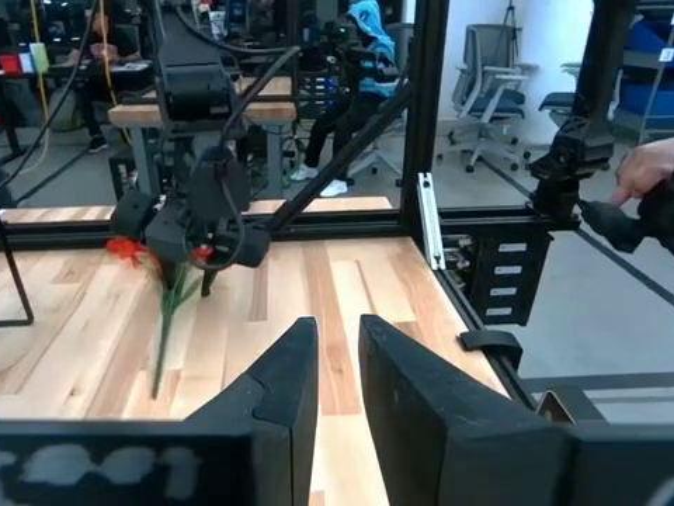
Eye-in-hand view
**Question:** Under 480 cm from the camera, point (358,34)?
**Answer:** yes

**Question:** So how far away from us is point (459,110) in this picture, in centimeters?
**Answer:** 396.7

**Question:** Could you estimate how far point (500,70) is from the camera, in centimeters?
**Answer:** 370.4

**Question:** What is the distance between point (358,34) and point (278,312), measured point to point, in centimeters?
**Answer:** 171.5

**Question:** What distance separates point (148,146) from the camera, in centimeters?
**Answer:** 193.4

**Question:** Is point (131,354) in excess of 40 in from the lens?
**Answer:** no

